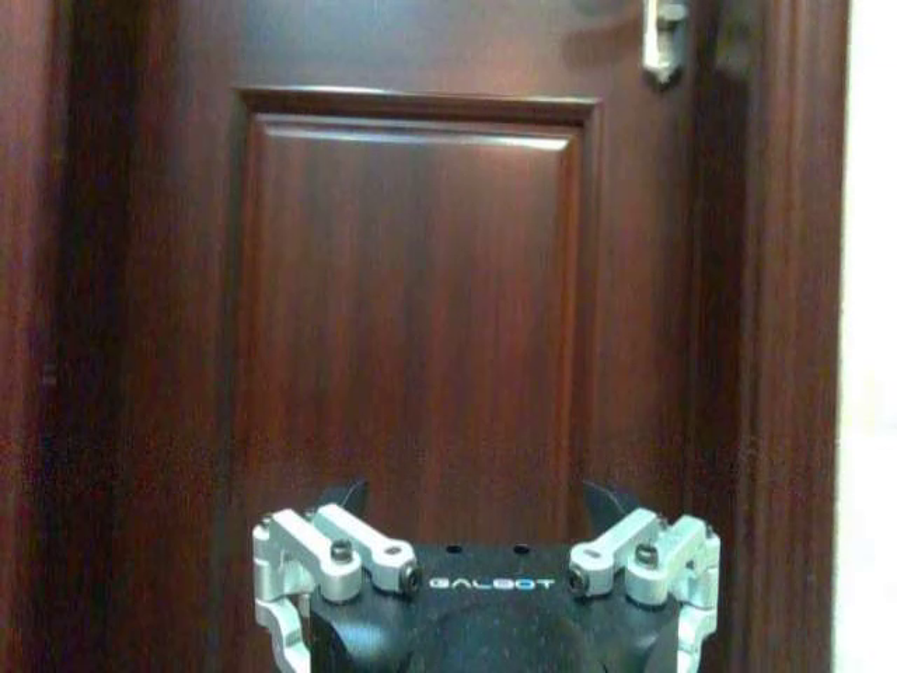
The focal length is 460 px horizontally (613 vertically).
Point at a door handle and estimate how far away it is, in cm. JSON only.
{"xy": [655, 45], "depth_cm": 52.7}
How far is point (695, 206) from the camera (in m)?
0.520
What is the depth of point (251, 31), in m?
0.550
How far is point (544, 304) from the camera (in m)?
0.535
